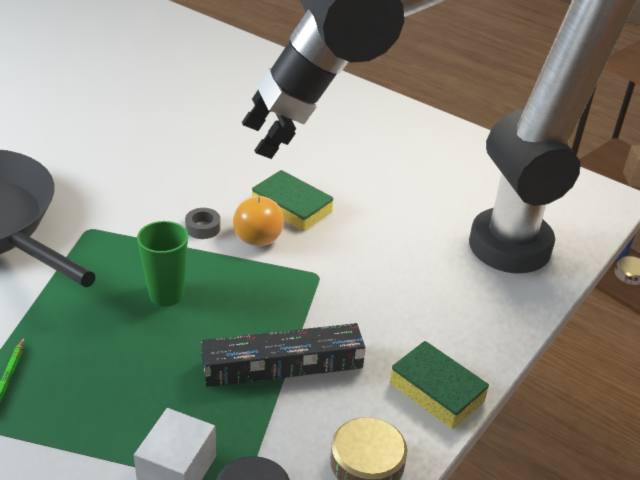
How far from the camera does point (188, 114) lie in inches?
62.54

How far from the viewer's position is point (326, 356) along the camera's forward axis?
1.113 metres

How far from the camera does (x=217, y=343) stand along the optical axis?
110.8 cm

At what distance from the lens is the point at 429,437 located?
1.066 m

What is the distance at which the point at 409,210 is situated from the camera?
1.409 m

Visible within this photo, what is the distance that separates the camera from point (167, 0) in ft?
6.363

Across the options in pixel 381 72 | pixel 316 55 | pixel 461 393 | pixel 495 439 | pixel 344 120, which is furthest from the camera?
pixel 381 72

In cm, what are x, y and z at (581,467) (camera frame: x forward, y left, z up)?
(194.1, -56.2, -48.8)

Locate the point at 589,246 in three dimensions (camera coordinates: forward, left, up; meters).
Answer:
(1.365, -0.407, -0.010)

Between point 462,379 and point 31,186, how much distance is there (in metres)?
0.720

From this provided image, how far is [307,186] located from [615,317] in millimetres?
1238

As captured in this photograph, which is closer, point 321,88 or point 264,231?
point 321,88

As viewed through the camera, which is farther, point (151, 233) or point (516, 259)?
point (516, 259)

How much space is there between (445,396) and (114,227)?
22.06 inches

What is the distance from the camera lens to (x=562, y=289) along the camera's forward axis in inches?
50.59

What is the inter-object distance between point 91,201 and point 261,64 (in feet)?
1.695

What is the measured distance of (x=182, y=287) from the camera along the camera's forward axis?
1.207 meters
